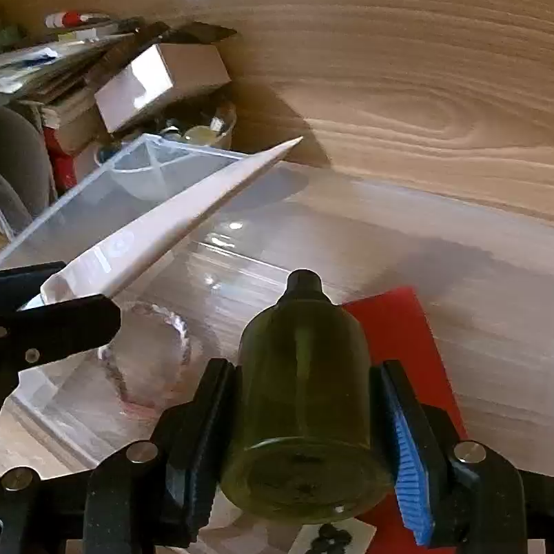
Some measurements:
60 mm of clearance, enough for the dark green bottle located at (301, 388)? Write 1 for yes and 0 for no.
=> 1
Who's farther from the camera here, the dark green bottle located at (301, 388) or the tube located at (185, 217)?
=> That's the tube.
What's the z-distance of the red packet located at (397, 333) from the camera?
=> I'd say 182 mm.
